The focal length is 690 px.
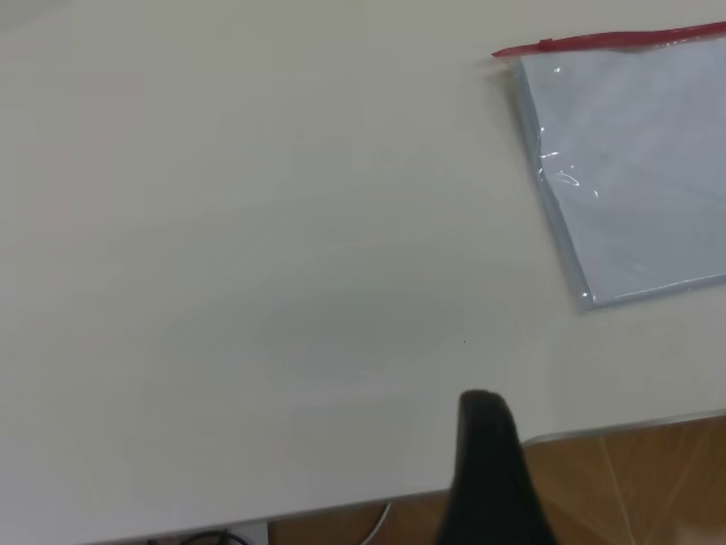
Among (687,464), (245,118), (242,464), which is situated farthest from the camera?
(687,464)

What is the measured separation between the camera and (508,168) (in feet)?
1.804

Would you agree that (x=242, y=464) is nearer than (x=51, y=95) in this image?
Yes

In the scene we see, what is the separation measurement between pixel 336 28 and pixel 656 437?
0.910m

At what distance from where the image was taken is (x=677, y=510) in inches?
44.87

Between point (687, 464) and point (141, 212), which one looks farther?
point (687, 464)

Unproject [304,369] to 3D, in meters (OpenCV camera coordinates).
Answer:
(-0.046, 0.062, 0.485)

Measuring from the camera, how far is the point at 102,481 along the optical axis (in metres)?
0.457

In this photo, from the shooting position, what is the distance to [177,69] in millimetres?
602

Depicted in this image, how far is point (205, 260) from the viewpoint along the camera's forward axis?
1.717ft

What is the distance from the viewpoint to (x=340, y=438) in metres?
0.464

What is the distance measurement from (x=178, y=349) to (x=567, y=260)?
28.9 cm

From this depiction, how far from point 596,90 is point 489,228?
0.500 ft

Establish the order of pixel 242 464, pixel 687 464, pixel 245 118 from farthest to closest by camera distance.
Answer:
pixel 687 464, pixel 245 118, pixel 242 464

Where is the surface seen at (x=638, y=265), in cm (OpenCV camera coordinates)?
(19.6, -1.2, 51.2)

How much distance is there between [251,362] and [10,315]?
0.595 feet

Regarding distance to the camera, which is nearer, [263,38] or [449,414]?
[449,414]

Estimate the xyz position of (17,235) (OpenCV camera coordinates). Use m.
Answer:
(-0.270, -0.035, 0.537)

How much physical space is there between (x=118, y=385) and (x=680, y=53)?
0.516 metres

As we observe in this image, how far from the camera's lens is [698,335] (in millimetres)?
490

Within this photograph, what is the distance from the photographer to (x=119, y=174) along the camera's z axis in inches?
21.98

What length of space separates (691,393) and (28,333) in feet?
1.520

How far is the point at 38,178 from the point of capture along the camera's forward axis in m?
0.558
